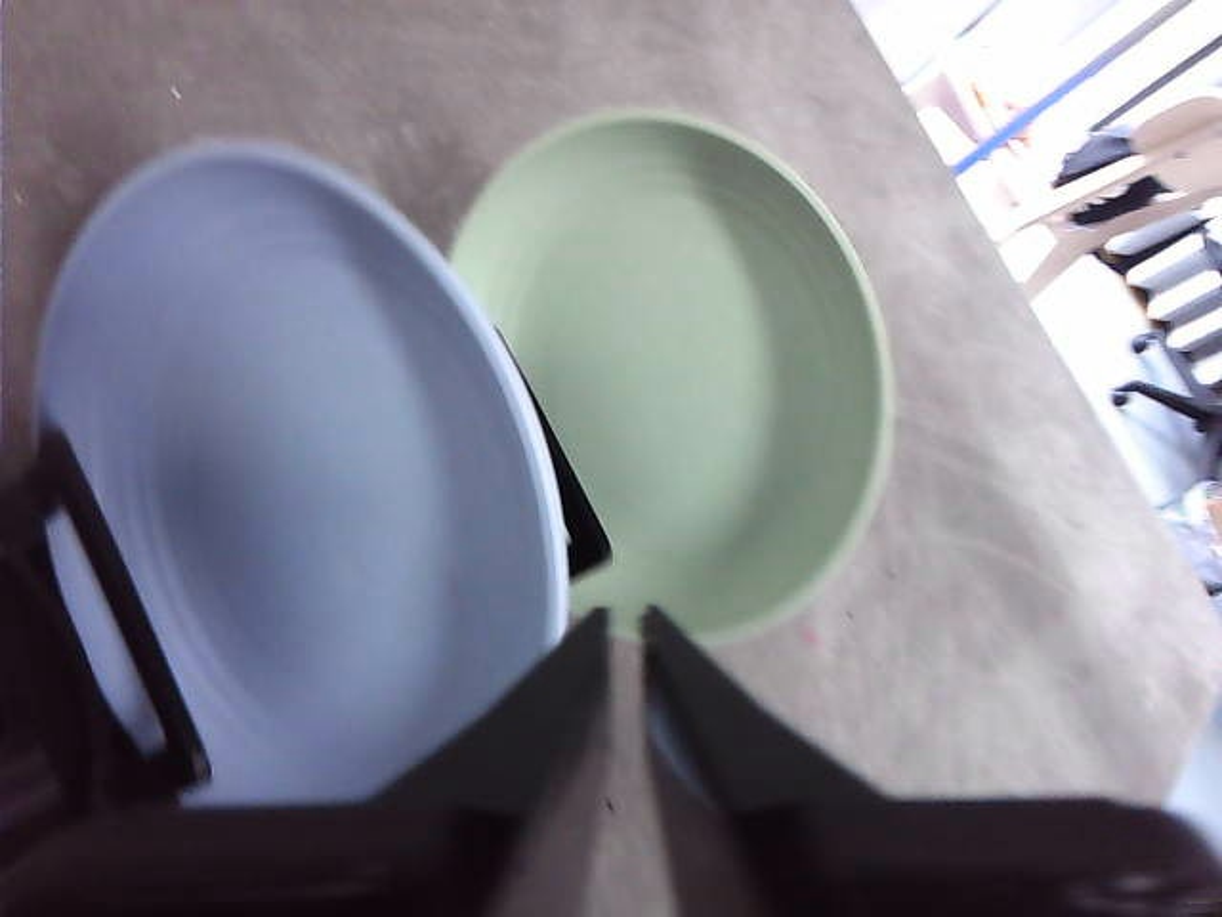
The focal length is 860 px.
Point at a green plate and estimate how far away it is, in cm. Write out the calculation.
Location: (680, 304)
Edge pixels: (606, 115), (779, 616)
Apparent span = √((779 − 606)² + (616 − 115)²) = 530 px
Physical span ≈ 19.3 cm
Distance = focal length × physical span ÷ apparent span = 860 × 19.3 ÷ 530 = 31.3 cm
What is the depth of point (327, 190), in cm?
21.7
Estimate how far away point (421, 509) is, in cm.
24.6
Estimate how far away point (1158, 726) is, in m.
0.636
